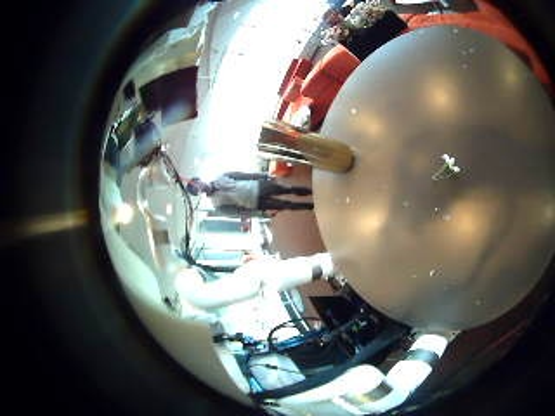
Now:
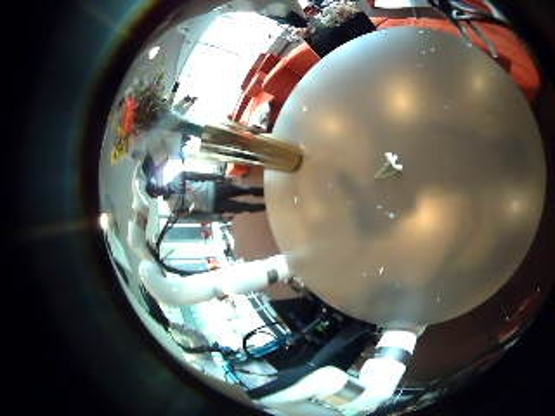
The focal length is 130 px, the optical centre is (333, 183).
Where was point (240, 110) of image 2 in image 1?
[279, 114]
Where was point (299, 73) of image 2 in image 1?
[336, 76]
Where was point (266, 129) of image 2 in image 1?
[309, 130]
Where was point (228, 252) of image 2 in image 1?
[264, 245]
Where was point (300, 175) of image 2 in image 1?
[352, 176]
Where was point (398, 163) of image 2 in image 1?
[454, 165]
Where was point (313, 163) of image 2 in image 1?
[365, 164]
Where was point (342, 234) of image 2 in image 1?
[394, 235]
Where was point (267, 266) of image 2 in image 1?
[312, 262]
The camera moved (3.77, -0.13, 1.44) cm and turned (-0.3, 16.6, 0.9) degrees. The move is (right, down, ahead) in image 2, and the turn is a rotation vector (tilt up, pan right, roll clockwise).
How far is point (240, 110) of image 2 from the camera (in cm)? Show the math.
In image 1: (279, 114)
Lens distortion: too large to triangulate
Depth ≈ 280.1 cm
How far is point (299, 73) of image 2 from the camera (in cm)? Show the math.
In image 1: (336, 76)
Lens distortion: too large to triangulate
Depth ≈ 110.9 cm
